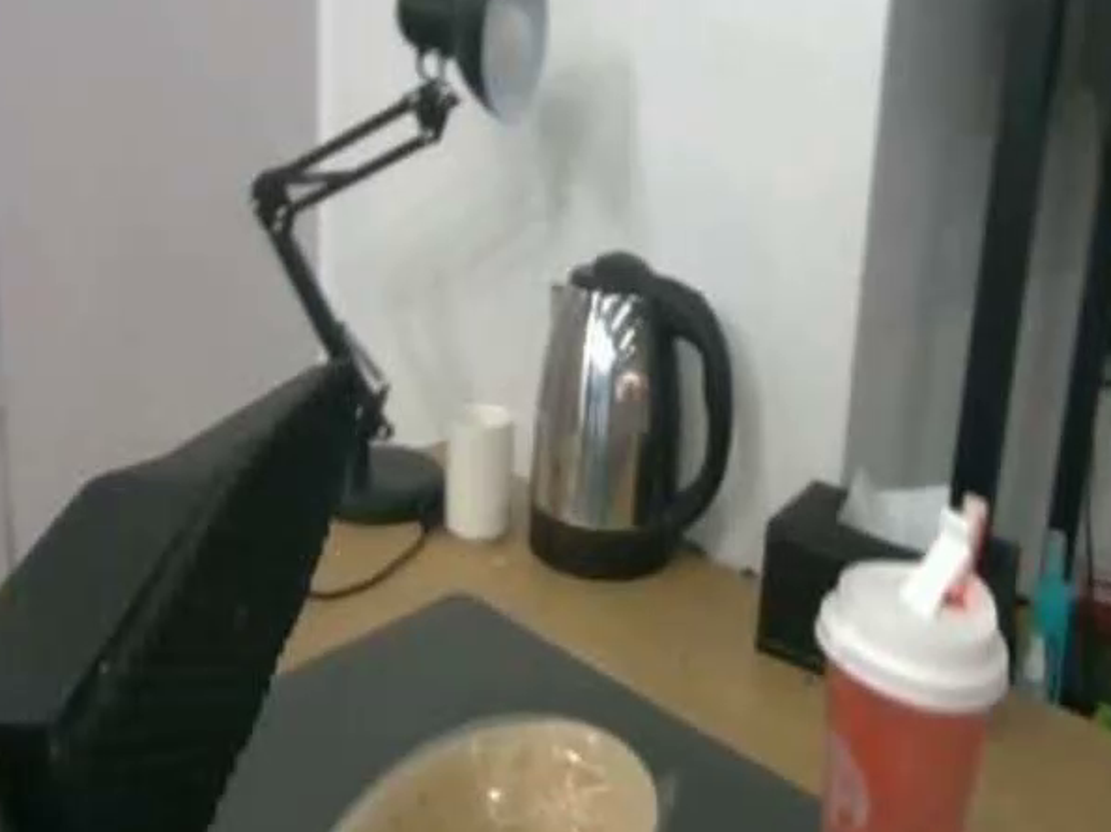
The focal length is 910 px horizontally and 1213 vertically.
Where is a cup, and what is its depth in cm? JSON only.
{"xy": [915, 683], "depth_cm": 39.4}
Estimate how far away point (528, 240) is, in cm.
111.1
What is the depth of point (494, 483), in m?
0.936
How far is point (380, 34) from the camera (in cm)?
122.8
